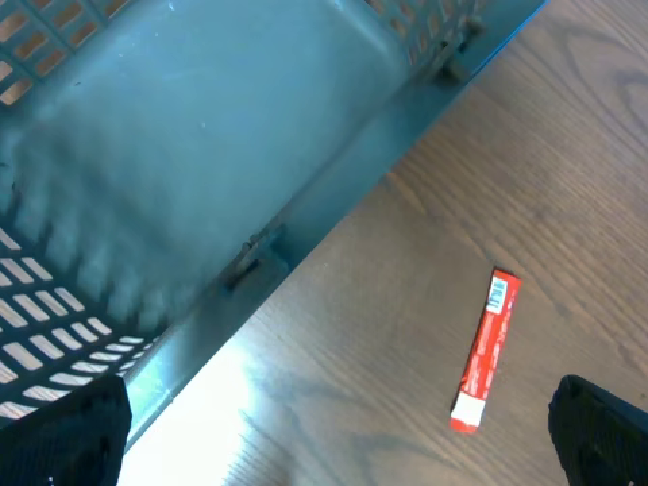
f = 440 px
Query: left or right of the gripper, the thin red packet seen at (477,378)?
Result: right
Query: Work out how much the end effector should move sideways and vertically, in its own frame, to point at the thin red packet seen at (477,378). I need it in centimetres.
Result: 13.5 right, 23.3 down
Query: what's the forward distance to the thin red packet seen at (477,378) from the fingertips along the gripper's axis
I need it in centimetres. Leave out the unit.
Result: 25.4
